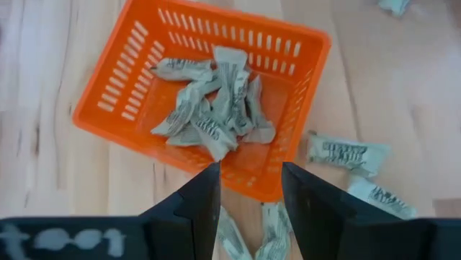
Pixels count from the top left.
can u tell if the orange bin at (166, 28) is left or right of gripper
Confirmed: left.

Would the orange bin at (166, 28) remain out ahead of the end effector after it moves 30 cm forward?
no

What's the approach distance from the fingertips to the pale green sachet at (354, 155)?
Roughly 6.4 cm.

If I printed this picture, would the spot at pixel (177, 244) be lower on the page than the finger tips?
Yes.

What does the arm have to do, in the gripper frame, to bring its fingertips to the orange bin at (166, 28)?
Move the gripper 6.8 cm left, 7.1 cm up and 12.4 cm forward.

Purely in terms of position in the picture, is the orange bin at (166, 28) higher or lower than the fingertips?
In the picture, the orange bin at (166, 28) appears higher than the fingertips.

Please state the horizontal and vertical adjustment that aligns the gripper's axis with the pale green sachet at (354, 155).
Go 8.3 cm right and 2.2 cm down.

